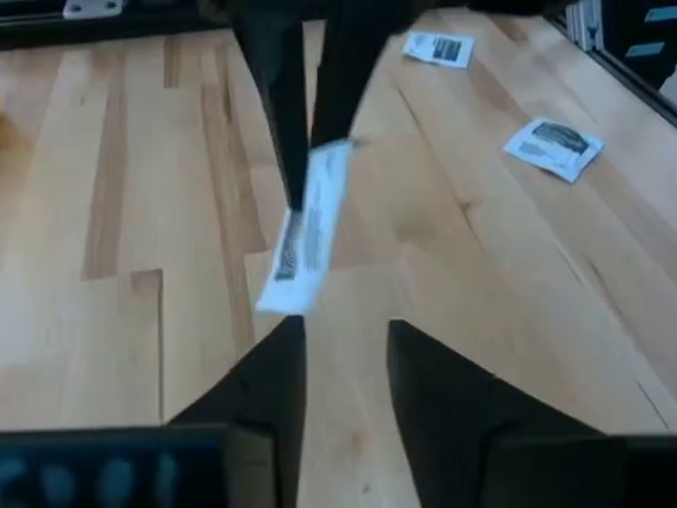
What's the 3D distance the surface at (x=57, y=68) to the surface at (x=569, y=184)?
40.4 cm.

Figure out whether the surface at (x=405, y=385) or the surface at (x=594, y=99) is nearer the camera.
The surface at (x=405, y=385).

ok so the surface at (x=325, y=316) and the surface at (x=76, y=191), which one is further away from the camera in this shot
The surface at (x=76, y=191).

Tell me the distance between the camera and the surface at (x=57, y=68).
36.8 cm.

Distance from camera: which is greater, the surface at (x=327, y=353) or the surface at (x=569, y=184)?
The surface at (x=569, y=184).

